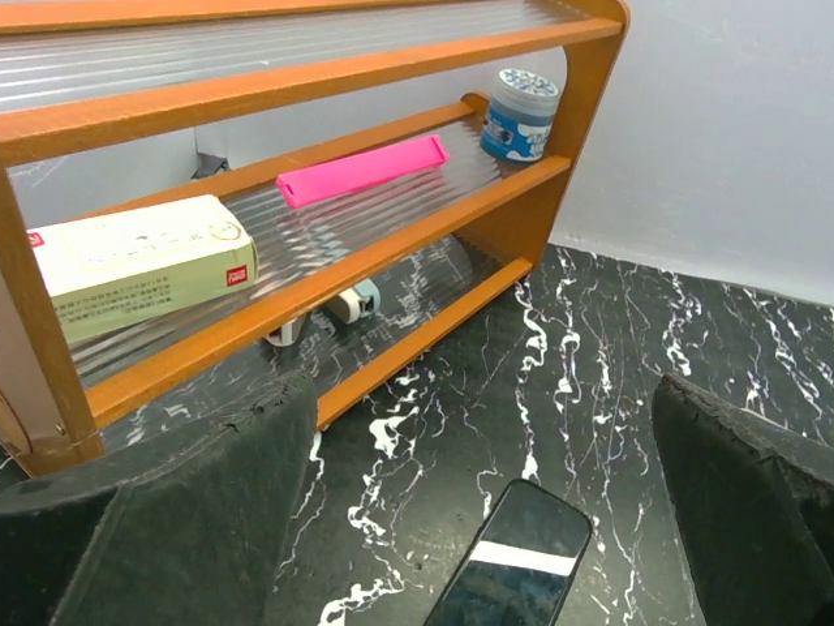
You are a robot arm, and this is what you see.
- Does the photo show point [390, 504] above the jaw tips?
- No.
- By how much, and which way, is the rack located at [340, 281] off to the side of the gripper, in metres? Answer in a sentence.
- The off-center distance of the rack located at [340, 281] from the gripper centerline is 0.092 metres left.
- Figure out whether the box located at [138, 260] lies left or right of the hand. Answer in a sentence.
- The lateral correction needed for the box located at [138, 260] is to the left.
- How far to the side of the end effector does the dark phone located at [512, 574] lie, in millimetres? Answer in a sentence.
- Seen from the wrist camera, the dark phone located at [512, 574] is offset from the fingertips by 18 millimetres right.
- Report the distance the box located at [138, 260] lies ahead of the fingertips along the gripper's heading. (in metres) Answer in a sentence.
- Measured along the approach axis, the fingertips are short of the box located at [138, 260] by 0.122 metres.
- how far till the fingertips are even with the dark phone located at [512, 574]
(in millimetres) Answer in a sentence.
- The gripper's remaining advance to be level with the dark phone located at [512, 574] is 35 millimetres.
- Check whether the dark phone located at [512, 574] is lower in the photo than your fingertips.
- Yes.
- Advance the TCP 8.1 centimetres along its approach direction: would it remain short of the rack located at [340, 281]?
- yes
